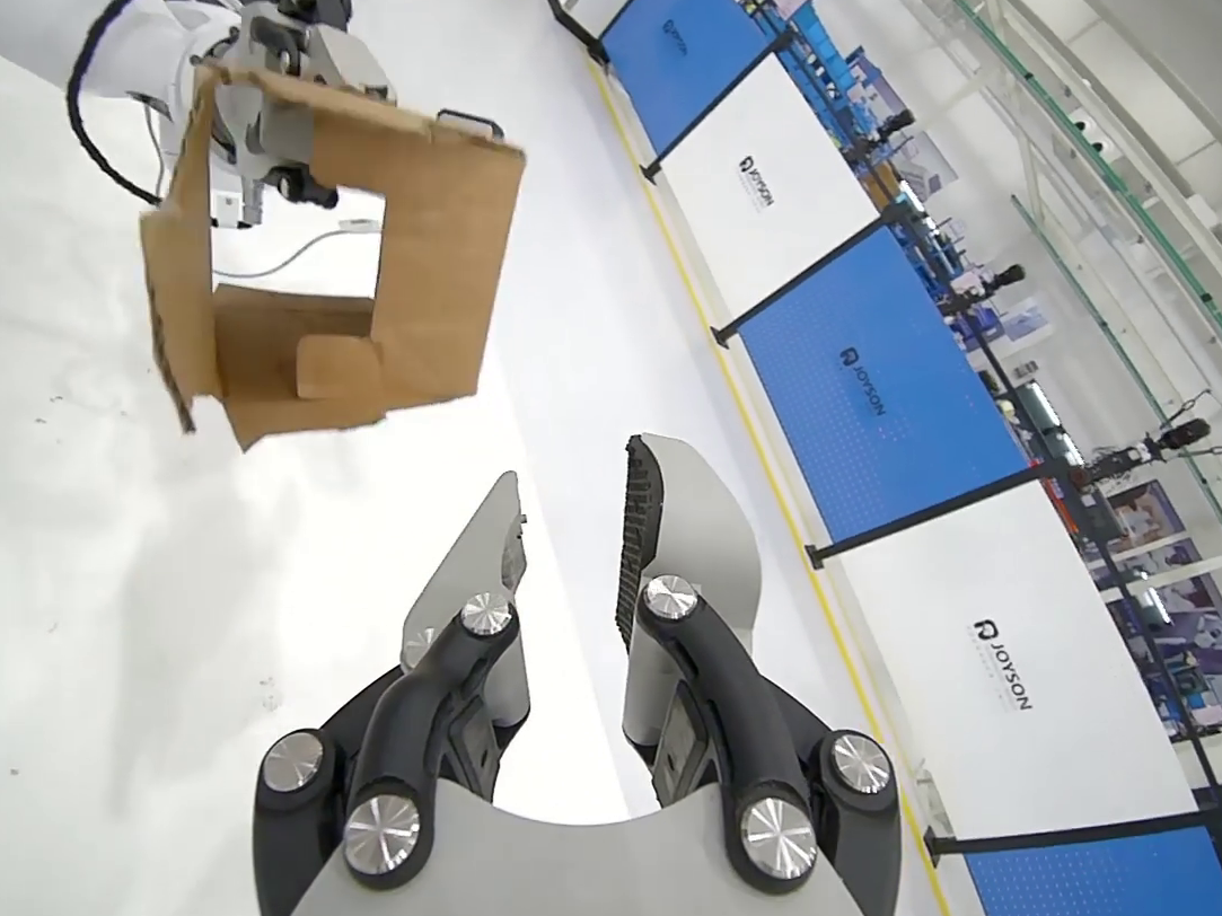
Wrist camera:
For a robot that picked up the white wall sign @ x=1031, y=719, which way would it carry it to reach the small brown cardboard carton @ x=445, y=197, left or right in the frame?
left
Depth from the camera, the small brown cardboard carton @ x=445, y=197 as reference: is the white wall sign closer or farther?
farther
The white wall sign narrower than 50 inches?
Yes
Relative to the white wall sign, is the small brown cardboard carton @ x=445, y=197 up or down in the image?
up
